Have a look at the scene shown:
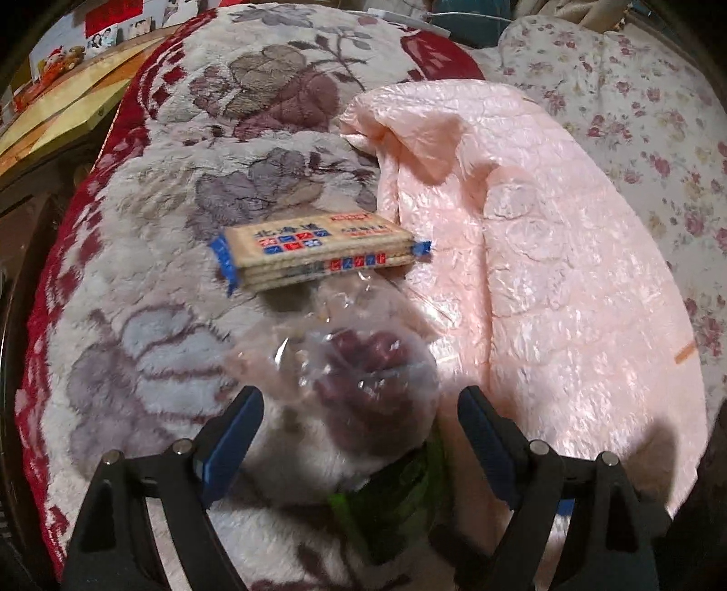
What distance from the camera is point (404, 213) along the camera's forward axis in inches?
7.70

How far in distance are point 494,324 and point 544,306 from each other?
0.03 metres

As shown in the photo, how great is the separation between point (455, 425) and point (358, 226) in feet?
0.44

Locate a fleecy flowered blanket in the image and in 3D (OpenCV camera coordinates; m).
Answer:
(150, 318), at (-0.125, 0.003, 0.132)

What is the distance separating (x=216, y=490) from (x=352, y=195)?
227 mm

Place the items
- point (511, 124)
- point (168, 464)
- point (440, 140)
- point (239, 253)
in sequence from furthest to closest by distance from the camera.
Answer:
point (511, 124)
point (440, 140)
point (239, 253)
point (168, 464)

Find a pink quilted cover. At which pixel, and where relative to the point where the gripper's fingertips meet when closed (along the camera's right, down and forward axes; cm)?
[545,255], offset (10.5, -6.7, -0.2)

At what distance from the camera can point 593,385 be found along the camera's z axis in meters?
0.12

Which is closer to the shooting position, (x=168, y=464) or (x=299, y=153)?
(x=168, y=464)

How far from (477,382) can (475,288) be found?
60mm

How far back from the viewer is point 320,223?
164mm

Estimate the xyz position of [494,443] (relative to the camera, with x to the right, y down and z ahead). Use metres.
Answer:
(0.044, 0.043, 0.077)

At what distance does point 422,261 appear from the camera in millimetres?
178

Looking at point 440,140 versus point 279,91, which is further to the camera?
point 279,91

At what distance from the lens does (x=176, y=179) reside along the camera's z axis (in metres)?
0.17

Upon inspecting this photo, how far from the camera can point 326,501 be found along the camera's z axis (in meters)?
0.12

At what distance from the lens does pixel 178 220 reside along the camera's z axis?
162 mm

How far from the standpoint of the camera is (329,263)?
144mm

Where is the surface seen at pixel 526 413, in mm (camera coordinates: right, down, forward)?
(90, 55, 125)
